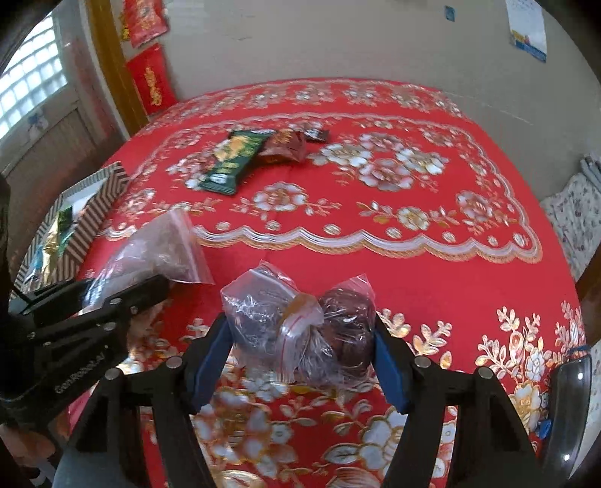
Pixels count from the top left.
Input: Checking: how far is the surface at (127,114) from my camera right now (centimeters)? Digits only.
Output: 55.8
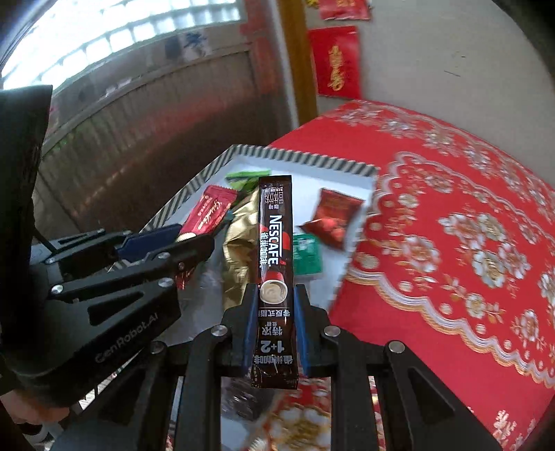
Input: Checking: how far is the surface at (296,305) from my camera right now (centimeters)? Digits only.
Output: 10.0
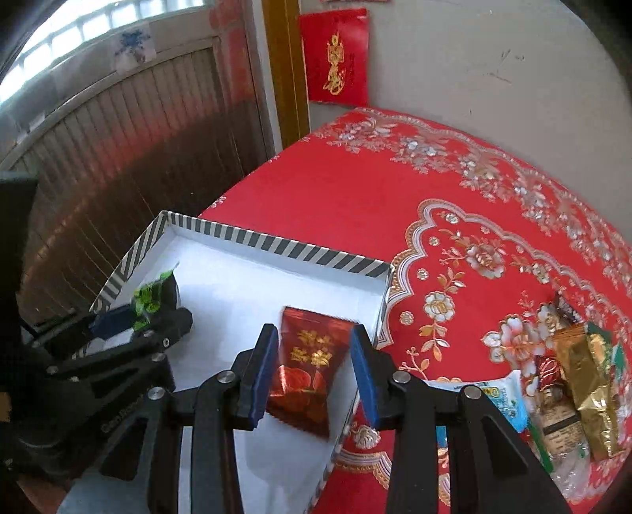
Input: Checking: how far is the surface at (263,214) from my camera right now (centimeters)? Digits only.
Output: 24.8
